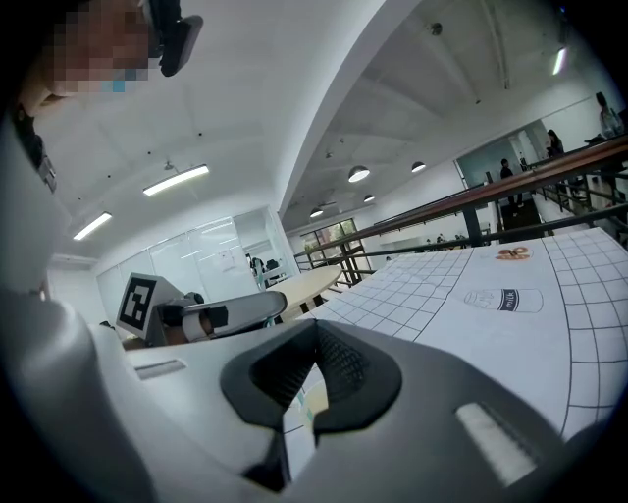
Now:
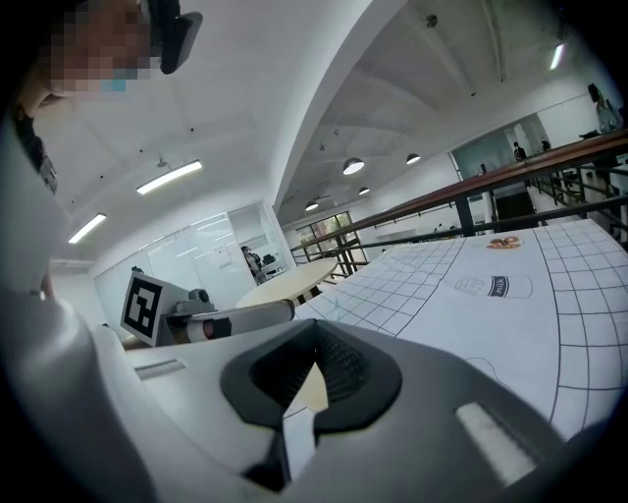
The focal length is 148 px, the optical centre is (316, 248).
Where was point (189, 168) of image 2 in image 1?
[196, 172]
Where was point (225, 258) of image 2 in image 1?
[228, 262]
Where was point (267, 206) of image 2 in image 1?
[272, 212]
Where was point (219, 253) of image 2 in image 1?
[223, 257]
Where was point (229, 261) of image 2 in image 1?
[232, 265]
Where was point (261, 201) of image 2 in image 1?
[266, 207]
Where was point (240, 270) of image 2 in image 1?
[243, 274]
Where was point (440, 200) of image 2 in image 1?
[446, 210]
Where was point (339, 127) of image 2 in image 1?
[344, 135]
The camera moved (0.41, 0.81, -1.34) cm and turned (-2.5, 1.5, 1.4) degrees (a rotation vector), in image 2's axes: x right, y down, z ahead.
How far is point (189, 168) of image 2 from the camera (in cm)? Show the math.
In image 1: (196, 172)
Lens distortion: too large to triangulate
Estimated depth ≈ 173.7 cm
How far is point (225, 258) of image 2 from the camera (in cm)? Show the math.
In image 1: (228, 262)
Lens distortion: too large to triangulate
Estimated depth ≈ 298.4 cm
